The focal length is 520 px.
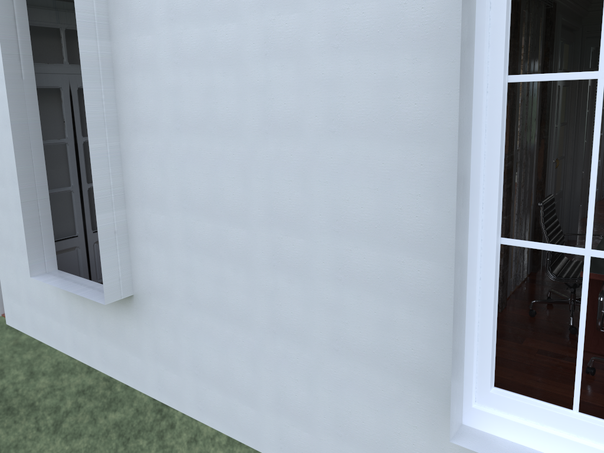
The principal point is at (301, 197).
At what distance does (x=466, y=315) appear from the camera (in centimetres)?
189

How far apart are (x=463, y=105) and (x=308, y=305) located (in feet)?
4.14

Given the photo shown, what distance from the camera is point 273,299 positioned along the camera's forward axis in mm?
2648

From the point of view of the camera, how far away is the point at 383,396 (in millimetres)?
2334

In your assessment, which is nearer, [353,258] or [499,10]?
[499,10]

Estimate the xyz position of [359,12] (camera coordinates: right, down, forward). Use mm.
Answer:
(231, -743, 2096)

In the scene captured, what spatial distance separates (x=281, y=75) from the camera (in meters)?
2.39

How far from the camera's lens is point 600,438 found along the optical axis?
5.57 ft

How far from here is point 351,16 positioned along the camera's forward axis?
2.12m

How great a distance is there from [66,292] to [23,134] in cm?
120

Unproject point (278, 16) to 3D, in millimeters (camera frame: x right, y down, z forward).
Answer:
(-107, -809, 2342)

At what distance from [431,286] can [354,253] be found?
37 cm

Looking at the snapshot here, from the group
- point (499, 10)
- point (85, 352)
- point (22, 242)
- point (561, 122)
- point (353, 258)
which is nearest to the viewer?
point (499, 10)

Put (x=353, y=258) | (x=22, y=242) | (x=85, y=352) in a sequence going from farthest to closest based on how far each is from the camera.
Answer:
1. (x=22, y=242)
2. (x=85, y=352)
3. (x=353, y=258)

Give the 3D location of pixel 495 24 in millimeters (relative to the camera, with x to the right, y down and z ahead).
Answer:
(624, -556, 1682)

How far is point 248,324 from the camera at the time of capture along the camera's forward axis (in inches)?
110

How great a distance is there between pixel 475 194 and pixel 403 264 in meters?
0.50

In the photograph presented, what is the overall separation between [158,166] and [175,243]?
1.51ft

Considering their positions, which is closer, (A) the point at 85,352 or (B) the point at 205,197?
(B) the point at 205,197

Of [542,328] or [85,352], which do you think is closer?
[85,352]

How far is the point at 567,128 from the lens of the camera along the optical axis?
649 cm

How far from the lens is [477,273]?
184cm

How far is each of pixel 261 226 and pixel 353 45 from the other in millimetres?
996
